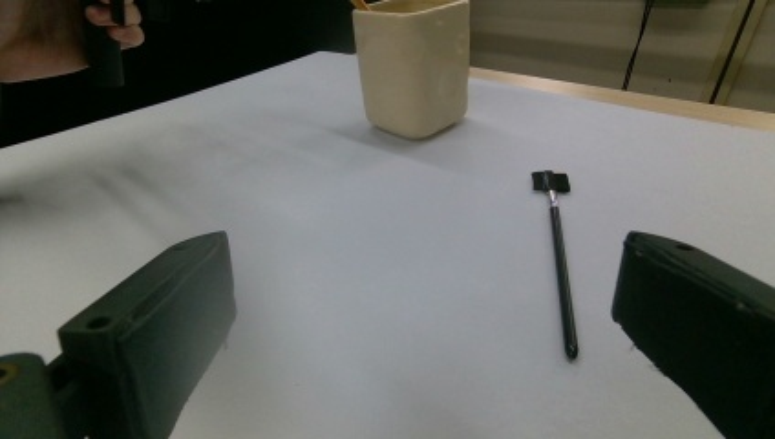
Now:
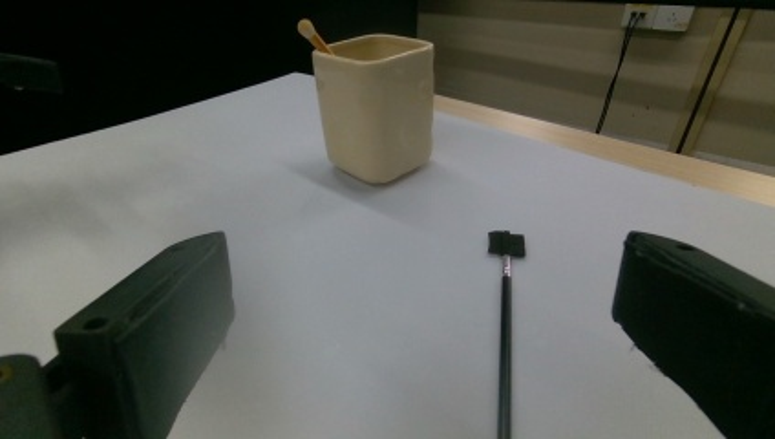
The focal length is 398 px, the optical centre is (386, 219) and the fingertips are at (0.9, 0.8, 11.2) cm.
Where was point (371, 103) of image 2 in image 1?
[413, 54]
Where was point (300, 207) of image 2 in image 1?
[344, 161]
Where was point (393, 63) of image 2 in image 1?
[434, 14]
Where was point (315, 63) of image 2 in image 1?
[355, 21]
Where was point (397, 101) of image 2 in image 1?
[436, 53]
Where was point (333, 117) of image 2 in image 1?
[373, 74]
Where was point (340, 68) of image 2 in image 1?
[381, 22]
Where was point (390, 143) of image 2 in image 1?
[430, 96]
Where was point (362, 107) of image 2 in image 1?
[404, 59]
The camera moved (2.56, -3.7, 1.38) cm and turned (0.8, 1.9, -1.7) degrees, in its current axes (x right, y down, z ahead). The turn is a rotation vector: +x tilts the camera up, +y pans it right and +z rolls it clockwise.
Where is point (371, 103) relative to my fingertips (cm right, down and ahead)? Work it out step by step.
Same point in image 1: (413, 54)
Lens distortion: small
With the camera's turn undone = (413, 54) rotated by (-0.8, -1.9, 1.7) degrees = (404, 61)
Parallax in y = 61 - 103 = -42 px
Pixels from centre = 61 - 219 = -158 px
Depth = (focal length × move down - pixels from centre × move ahead) / parallax = (398 × (-3.7) - (-158) × 1.38) / (-42) = (-1472.6 - (-218.04)) / (-42) = -1254.56 / (-42) = 29.9 cm
Right of the camera = (x - centre x) × depth / focal length = (371 - 386) × 29.9 / 398 = -1.1 cm
Down from the camera = (y - centre y) × depth / focal length = (103 - 219) × 29.9 / 398 = -8.7 cm
From the fingertips = (right, down, depth) - fingertips = (-1.1, -8.7, 29.9) - (0.9, 0.8, 11.2) = (-2.0, -9.5, 18.7) cm
Would the fingertips close on that exact spot? no
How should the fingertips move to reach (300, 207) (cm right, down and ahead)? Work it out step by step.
Same point in image 1: (344, 161)
Lens distortion: small
With the camera's turn undone = (344, 161) rotated by (-0.8, -1.9, 1.7) degrees = (332, 165)
Parallax in y = 165 - 207 = -42 px
Pixels from centre = 165 - 219 = -54 px
Depth = (focal length × move down - pixels from centre × move ahead) / parallax = (398 × (-3.7) - (-54) × 1.38) / (-42) = (-1472.6 - (-74.52)) / (-42) = -1398.08 / (-42) = 33.3 cm
Right of the camera = (x - centre x) × depth / focal length = (300 - 386) × 33.3 / 398 = -7.2 cm
Down from the camera = (y - centre y) × depth / focal length = (207 - 219) × 33.3 / 398 = -1.0 cm
From the fingertips = (right, down, depth) - fingertips = (-7.2, -1.0, 33.3) - (0.9, 0.8, 11.2) = (-8.1, -1.8, 22.1) cm
Would the fingertips close on that exact spot? no
